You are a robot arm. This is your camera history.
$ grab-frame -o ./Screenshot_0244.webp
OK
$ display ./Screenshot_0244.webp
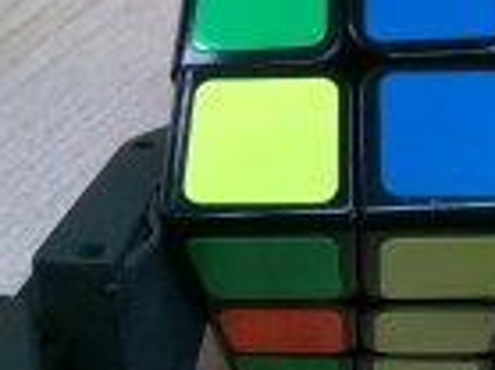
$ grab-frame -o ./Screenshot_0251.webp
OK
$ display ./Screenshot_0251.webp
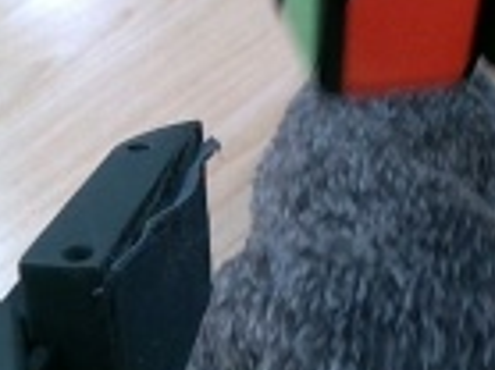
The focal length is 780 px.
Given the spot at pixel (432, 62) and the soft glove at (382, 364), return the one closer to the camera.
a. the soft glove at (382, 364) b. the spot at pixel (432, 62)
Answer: b
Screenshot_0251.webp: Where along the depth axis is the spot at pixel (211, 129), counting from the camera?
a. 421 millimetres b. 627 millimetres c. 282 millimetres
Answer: c
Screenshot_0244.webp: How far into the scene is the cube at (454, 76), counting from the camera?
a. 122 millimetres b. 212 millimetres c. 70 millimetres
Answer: c
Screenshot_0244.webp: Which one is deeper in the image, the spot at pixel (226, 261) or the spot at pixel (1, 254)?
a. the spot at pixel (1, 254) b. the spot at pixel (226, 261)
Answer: a
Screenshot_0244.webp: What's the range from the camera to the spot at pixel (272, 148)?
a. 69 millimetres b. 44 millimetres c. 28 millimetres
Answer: a
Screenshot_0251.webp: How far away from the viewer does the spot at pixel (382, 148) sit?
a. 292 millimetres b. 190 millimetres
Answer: b
